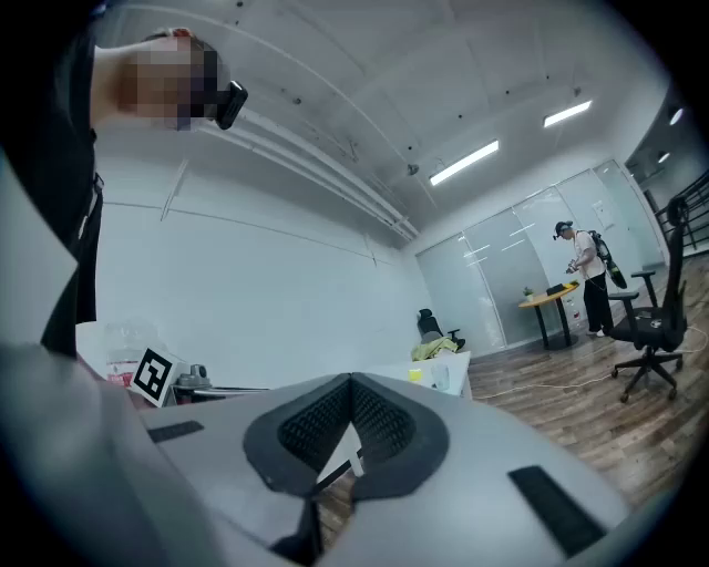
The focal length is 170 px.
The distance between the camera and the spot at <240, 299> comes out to 0.96 meters.
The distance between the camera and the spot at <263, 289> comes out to 1.11 meters.
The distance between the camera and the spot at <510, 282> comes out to 2.19 meters.
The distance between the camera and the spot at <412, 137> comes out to 2.07 meters.
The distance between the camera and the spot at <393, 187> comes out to 2.84 meters.
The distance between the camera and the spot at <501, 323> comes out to 2.25 meters.
